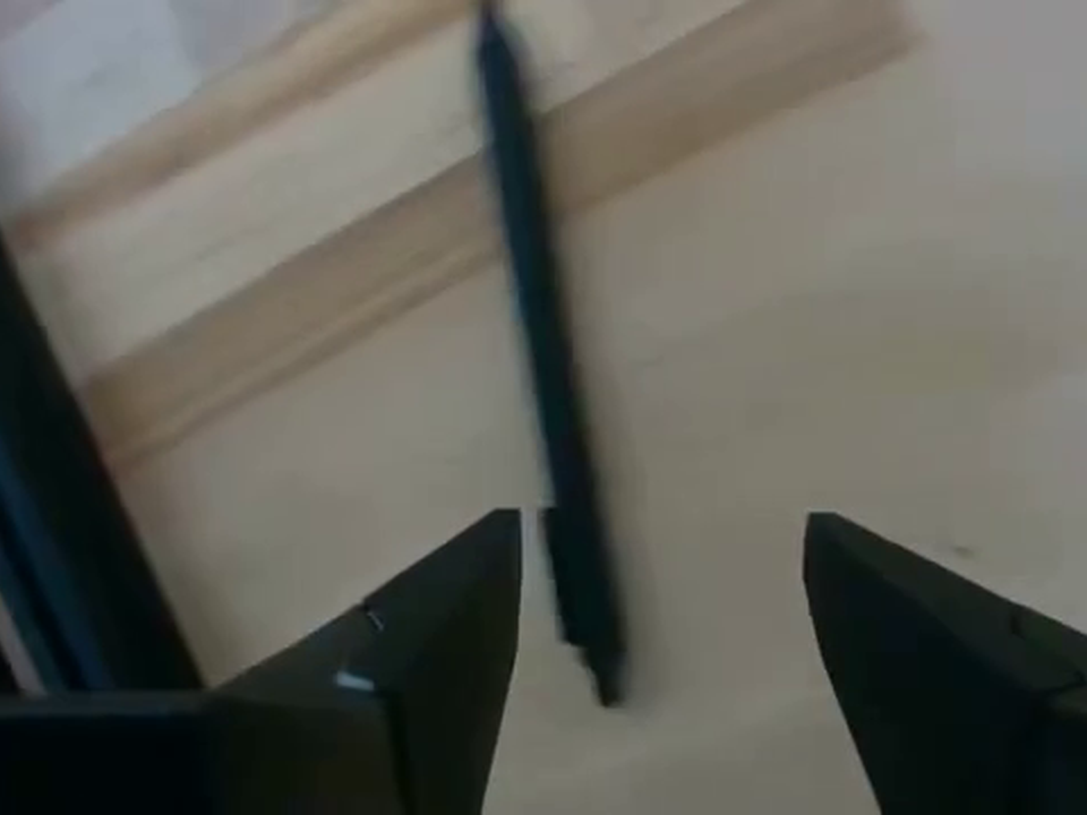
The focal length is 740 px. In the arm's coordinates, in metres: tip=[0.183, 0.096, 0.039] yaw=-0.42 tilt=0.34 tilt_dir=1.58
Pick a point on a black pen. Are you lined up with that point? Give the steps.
Black pen: pixel (578, 551)
Spot straight below the gripper: (680, 493)
Offset right in the picture ~ -0.023 m
Offset up in the picture ~ -0.013 m
Picture right, in the arm's axes = (cos(yaw), sin(yaw)) = (cos(-0.42), sin(-0.42)) = (0.913, -0.408)
Picture up, in the arm's axes = (-sin(yaw), cos(yaw)) = (0.408, 0.913)
Move = offset right * picture right + offset up * picture up = -0.023 * (0.913, -0.408) + (-0.013) * (0.408, 0.913) = (-0.026, -0.002) m
New position = tip + move = (0.183, 0.096) + (-0.026, -0.002) = (0.157, 0.094) m
Distance to move = sqrt((-0.026)**2 + (-0.002)**2) = 0.026 m
Lined up (within 0.02 m)? 0.026 >= 0.02, so no
